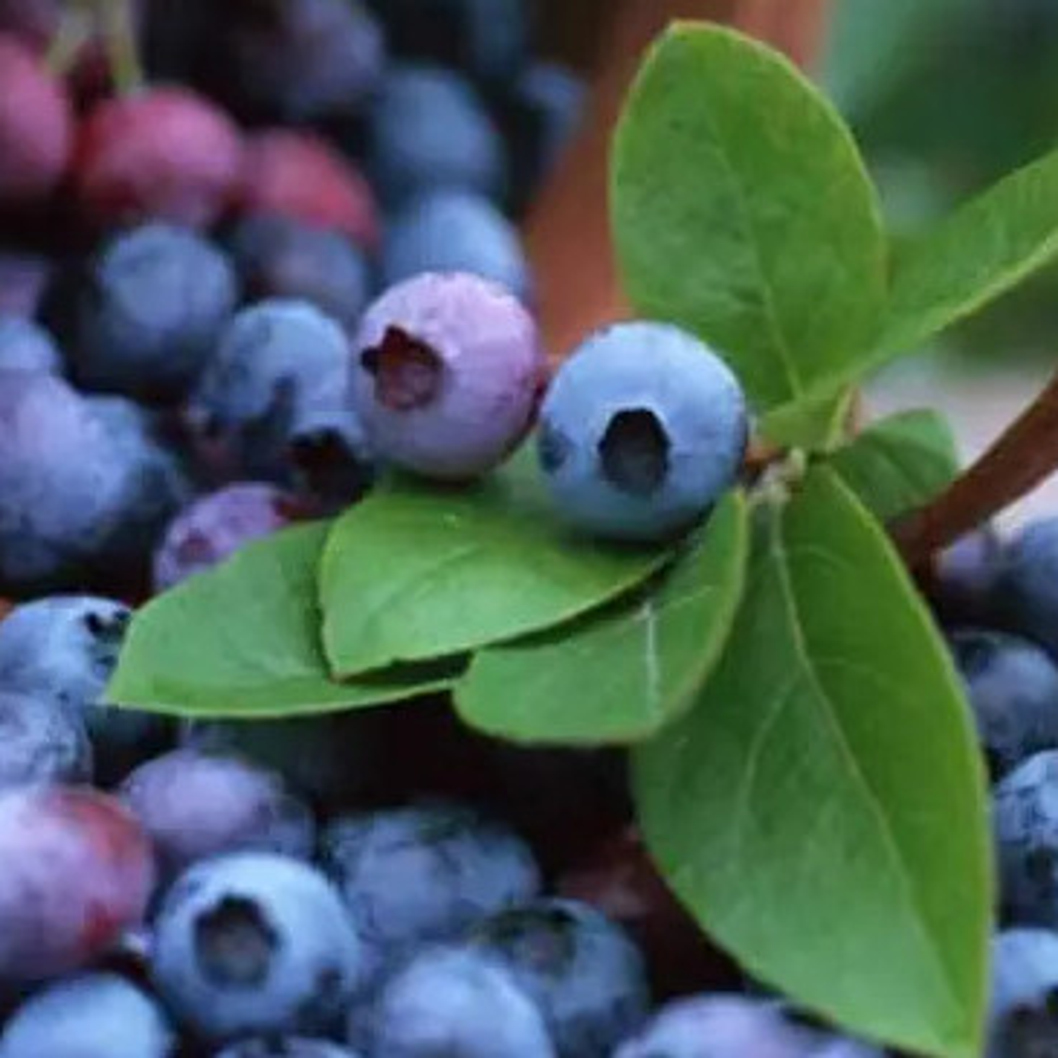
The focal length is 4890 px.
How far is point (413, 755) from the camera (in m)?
0.33
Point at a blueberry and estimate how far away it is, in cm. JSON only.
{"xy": [18, 888], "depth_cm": 29.2}
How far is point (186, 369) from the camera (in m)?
0.38
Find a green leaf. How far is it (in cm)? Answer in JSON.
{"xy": [746, 213], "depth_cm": 33.1}
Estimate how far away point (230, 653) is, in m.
0.32
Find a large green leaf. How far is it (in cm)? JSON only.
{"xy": [833, 786], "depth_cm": 29.4}
